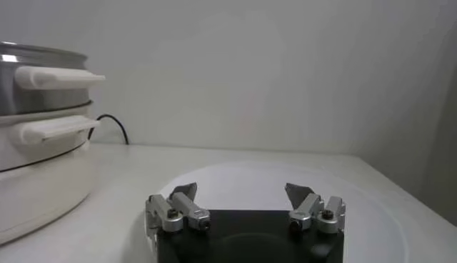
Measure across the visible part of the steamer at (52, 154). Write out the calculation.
Actual span ≈ 21.8 cm
Edges: (52, 48), (52, 219)
Span in the image = 219 - 48 = 171 px
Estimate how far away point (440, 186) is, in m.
0.652
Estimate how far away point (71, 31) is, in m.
0.620
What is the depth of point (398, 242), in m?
0.254
